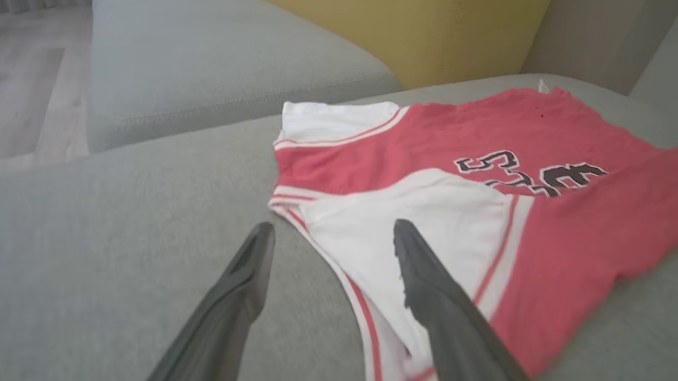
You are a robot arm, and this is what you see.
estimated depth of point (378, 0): 0.685 m
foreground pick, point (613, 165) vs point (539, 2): Point (613, 165)
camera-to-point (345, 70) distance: 0.582 m
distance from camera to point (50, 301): 0.158 m
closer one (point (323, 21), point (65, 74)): Point (323, 21)
